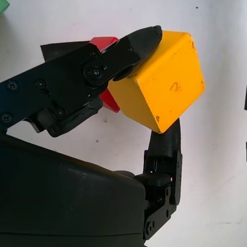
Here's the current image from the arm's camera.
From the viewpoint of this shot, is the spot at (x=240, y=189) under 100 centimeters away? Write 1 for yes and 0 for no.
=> 1
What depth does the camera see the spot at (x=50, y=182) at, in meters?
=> Roughly 0.06 meters from the viewpoint.
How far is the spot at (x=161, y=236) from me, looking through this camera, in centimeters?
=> About 38 centimeters.
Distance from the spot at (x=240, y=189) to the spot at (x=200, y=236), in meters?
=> Around 0.13 meters, point to point.
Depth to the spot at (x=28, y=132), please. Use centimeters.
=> Roughly 22 centimeters from the viewpoint.
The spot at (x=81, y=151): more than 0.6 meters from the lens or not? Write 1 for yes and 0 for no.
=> 0
